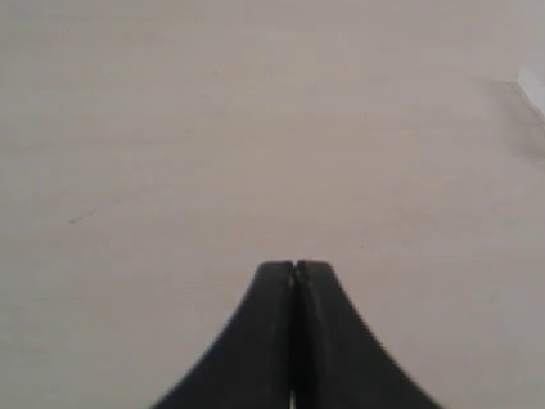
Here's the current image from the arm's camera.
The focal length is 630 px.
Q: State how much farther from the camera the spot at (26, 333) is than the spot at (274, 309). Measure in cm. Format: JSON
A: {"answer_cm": 21.5}
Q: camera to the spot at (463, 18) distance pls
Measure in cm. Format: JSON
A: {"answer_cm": 63.6}
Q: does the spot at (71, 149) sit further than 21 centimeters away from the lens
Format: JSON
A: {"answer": true}
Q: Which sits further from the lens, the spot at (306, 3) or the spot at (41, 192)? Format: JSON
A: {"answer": "spot at (306, 3)"}
